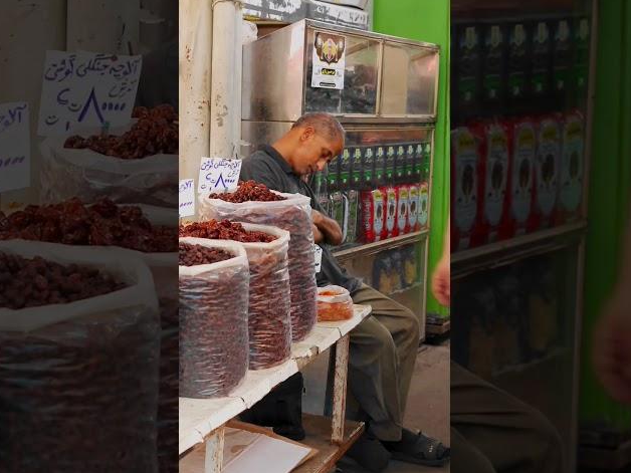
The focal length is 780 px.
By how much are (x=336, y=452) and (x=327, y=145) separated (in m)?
1.03

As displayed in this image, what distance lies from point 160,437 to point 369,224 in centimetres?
325

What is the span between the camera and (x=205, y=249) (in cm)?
166

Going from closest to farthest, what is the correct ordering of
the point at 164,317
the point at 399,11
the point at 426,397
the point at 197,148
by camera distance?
the point at 164,317 → the point at 197,148 → the point at 426,397 → the point at 399,11

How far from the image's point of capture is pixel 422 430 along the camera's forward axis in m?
3.20

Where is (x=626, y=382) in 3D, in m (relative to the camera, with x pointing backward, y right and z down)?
(-0.52, 0.21, 0.10)

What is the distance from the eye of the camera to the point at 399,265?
13.9 ft

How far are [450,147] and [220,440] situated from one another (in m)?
1.22

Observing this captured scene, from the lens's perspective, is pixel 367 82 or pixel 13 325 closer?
pixel 13 325

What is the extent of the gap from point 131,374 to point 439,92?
3.93m

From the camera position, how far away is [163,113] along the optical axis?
1.90 feet

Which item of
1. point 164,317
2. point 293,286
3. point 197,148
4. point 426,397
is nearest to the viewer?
point 164,317

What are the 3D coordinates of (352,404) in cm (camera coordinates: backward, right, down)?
(-291, 14, 63)

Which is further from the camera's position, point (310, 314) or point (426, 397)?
point (426, 397)

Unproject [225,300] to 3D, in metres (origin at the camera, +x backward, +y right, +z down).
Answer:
(-1.56, -0.18, 0.13)

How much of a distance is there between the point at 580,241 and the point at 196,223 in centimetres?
146

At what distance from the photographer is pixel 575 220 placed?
1.71 feet

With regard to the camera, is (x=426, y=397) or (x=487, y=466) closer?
(x=487, y=466)

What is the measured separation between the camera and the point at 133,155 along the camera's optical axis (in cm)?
60

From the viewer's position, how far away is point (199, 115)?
2.98 m

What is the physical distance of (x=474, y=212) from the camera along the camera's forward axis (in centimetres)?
54

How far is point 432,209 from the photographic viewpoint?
4442 millimetres

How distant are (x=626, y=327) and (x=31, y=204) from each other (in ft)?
1.43
